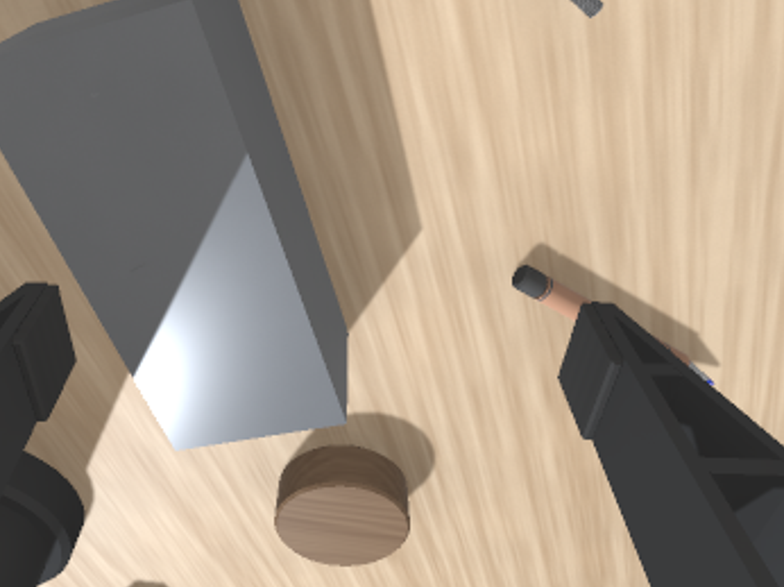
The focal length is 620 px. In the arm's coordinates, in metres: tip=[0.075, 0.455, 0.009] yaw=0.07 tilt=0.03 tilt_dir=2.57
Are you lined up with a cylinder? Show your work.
Cylinder: pixel (343, 506)
Going straight down, the gripper lands at: (335, 124)
Offset right in the image ≈ 0.010 m
Offset up in the image ≈ -0.157 m
Image right, in the arm's axes = (cos(yaw), sin(yaw)) = (cos(0.07), sin(0.07)) = (0.998, 0.070)
Image up, in the arm's axes = (-sin(yaw), cos(yaw)) = (-0.070, 0.998)
Move = offset right * image right + offset up * image up = 0.010 * (0.998, 0.070) + (-0.157) * (-0.070, 0.998) = (0.021, -0.156) m
New position = tip + move = (0.075, 0.455) + (0.021, -0.156) = (0.096, 0.299) m
Length of the move = sqrt(0.021^2 + (-0.156)^2) = 0.157 m
Lined up (within 0.02 m)? 0.157 >= 0.02, so no
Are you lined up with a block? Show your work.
Block: pixel (175, 207)
Going straight down, the gripper lands at: (335, 124)
Offset right in the image ≈ -0.040 m
Offset up in the image ≈ -0.006 m
Image right, in the arm's axes = (cos(yaw), sin(yaw)) = (cos(0.07), sin(0.07)) = (0.998, 0.070)
Image up, in the arm's axes = (-sin(yaw), cos(yaw)) = (-0.070, 0.998)
Move = offset right * image right + offset up * image up = -0.040 * (0.998, 0.070) + (-0.006) * (-0.070, 0.998) = (-0.040, -0.009) m
New position = tip + move = (0.075, 0.455) + (-0.040, -0.009) = (0.035, 0.446) m
Length of the move = sqrt((-0.040)^2 + (-0.009)^2) = 0.041 m
Lined up (within 0.02 m)? 0.041 >= 0.02, so no
